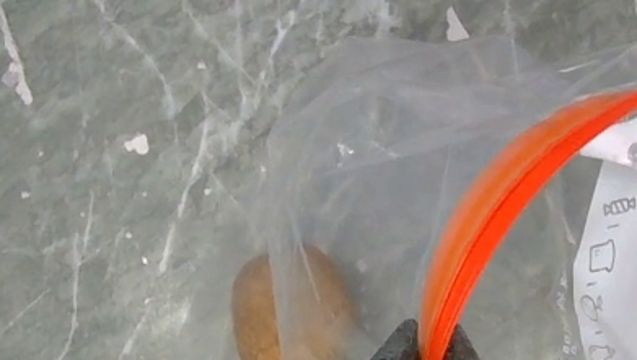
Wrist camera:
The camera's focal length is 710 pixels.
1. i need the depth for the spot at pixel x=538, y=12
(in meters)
0.370 meters
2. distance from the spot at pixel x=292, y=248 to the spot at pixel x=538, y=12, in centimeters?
17.9 centimeters
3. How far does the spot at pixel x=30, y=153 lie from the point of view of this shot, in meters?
0.406 meters
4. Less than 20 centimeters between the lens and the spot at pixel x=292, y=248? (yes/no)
no
